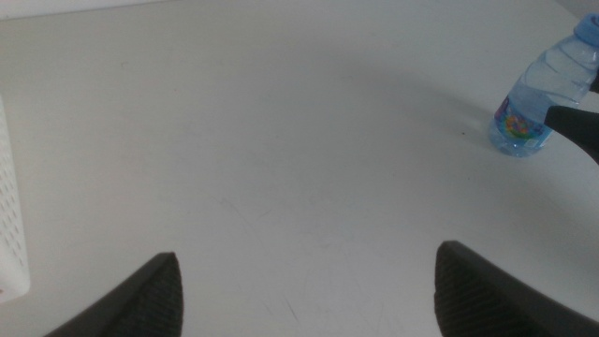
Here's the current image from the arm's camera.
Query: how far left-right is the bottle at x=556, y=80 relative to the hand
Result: 0.242 m right
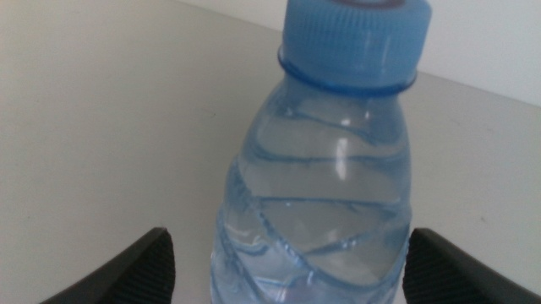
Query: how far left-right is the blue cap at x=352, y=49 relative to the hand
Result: 0.081 m right
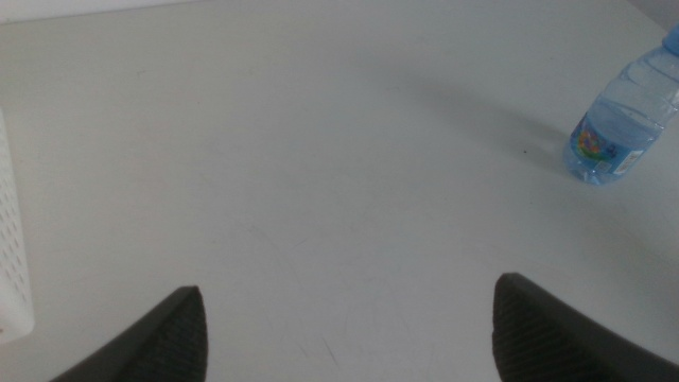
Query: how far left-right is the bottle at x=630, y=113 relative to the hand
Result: 0.243 m right
